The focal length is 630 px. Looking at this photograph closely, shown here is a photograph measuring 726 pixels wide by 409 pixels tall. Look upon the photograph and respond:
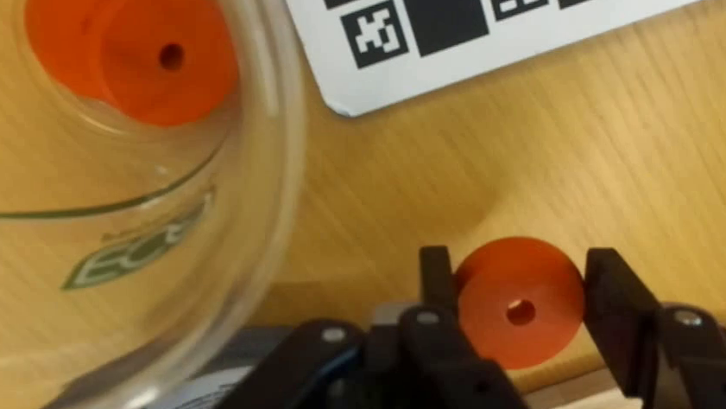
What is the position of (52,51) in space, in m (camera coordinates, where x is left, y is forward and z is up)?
(0.079, 0.168, 0.039)

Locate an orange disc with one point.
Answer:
[520,303]

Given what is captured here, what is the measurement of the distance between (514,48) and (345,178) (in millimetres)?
64

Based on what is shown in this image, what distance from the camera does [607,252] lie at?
156mm

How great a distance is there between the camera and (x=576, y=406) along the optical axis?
0.22 metres

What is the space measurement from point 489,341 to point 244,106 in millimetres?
95

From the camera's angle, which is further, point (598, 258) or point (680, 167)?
point (680, 167)

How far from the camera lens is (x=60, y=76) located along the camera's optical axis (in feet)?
0.56

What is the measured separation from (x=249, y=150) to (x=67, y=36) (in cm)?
5.5

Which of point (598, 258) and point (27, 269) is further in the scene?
point (27, 269)

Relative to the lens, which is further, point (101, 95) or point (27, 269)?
point (27, 269)

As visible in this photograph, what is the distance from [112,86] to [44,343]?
0.10 m

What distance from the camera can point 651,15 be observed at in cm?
17.0

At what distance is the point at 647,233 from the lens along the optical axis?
0.686 ft

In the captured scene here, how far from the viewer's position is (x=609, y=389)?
219 millimetres

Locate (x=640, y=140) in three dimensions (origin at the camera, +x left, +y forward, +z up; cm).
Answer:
(-8.9, 19.7, 2.0)

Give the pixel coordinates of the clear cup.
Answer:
(140, 251)

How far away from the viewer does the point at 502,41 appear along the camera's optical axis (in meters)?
0.17

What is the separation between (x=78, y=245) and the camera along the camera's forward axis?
20.0cm
